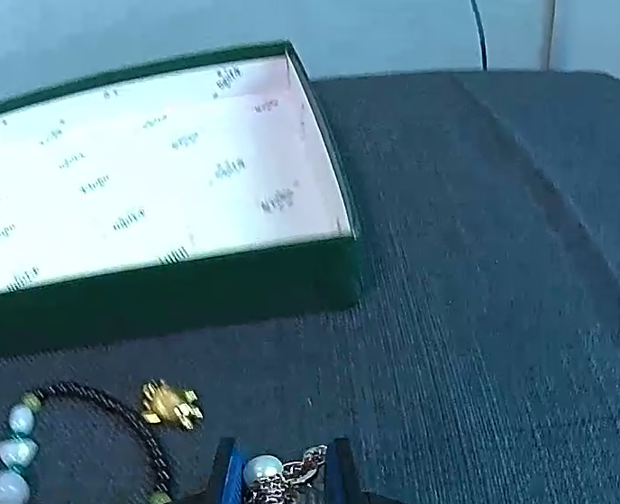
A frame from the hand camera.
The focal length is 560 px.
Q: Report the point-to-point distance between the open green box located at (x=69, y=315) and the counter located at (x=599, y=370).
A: 194 mm
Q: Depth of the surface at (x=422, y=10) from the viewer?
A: 400 mm
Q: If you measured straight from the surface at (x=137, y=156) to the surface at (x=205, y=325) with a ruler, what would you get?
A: 150 mm
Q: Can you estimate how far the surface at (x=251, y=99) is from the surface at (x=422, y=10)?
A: 161 mm
